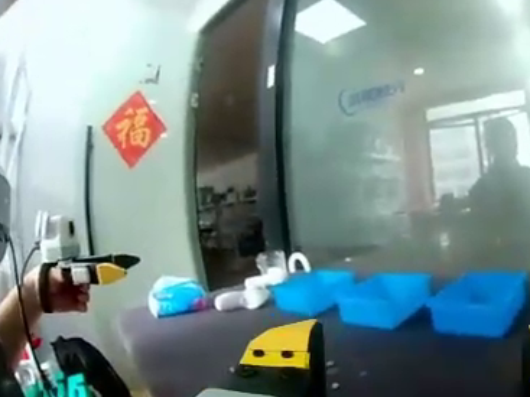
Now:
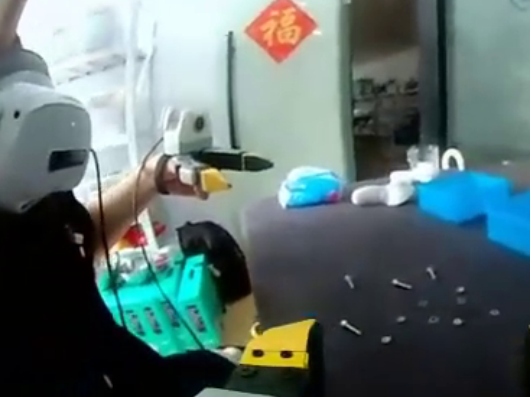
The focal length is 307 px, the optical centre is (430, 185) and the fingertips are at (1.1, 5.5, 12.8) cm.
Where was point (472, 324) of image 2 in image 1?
[348, 384]
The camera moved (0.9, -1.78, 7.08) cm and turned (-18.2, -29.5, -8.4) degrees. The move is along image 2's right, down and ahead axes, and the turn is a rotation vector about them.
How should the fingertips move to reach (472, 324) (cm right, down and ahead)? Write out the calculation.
Match in image 1: (348, 384)
Lens distortion: too large to triangulate
Depth ≈ 28.3 cm
Right of the camera ≈ 4.3 cm
Down from the camera ≈ 13.9 cm
Offset = (right, down, depth) - fingertips = (4.3, 13.9, 28.3) - (1.1, 5.5, 12.8) = (3.2, 8.4, 15.5) cm
Between the fingers? no
